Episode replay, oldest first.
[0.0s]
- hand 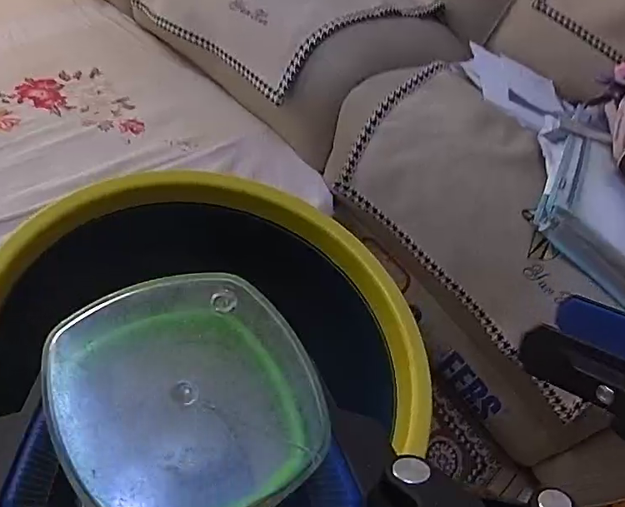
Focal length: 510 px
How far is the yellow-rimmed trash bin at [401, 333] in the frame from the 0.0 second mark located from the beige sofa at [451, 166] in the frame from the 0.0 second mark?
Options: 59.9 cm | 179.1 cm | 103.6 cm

59.9 cm

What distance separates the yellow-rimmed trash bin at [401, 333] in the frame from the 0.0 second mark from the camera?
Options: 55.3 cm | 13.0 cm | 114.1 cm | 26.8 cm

26.8 cm

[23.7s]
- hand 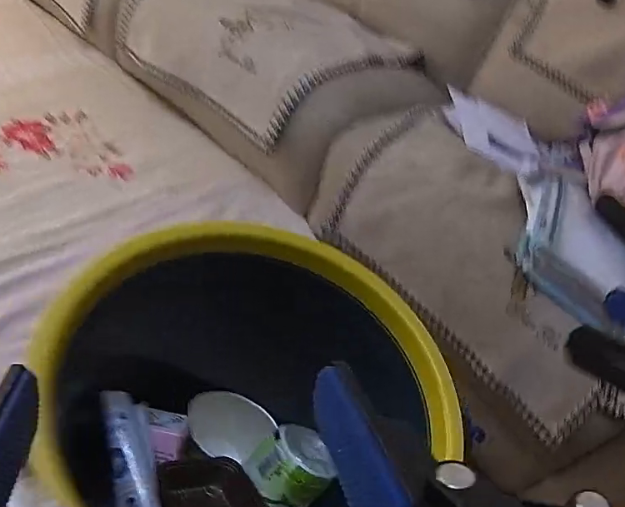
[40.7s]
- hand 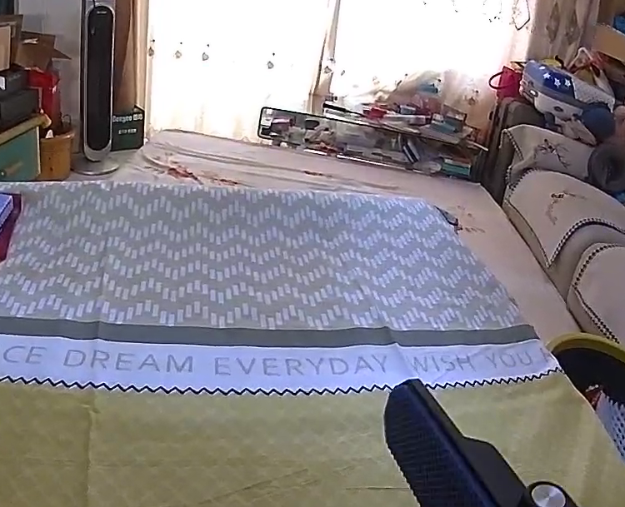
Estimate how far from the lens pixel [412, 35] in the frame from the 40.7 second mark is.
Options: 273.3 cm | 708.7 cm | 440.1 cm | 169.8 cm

273.3 cm

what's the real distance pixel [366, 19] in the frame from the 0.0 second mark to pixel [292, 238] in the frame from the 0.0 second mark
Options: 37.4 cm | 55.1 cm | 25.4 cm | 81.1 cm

81.1 cm

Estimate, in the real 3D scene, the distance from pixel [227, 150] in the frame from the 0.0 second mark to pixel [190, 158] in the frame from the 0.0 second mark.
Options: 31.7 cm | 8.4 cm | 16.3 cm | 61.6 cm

8.4 cm

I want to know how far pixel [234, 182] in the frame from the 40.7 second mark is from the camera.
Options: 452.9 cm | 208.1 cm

208.1 cm

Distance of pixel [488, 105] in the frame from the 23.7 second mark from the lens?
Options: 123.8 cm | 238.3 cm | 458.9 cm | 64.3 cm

123.8 cm

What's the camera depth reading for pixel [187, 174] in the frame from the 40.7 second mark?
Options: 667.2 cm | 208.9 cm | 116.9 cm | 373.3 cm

208.9 cm

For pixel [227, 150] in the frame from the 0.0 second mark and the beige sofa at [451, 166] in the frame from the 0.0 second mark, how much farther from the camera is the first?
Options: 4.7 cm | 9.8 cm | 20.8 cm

20.8 cm

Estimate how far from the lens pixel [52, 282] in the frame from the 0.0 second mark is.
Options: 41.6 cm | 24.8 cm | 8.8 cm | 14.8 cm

24.8 cm

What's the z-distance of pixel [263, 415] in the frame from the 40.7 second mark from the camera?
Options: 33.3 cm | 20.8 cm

33.3 cm

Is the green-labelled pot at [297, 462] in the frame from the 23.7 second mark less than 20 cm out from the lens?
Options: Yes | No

No

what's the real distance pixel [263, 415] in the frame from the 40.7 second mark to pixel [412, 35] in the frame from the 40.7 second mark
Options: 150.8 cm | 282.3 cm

282.3 cm

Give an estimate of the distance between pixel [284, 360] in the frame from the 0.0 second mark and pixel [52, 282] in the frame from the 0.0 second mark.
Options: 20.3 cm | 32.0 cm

20.3 cm

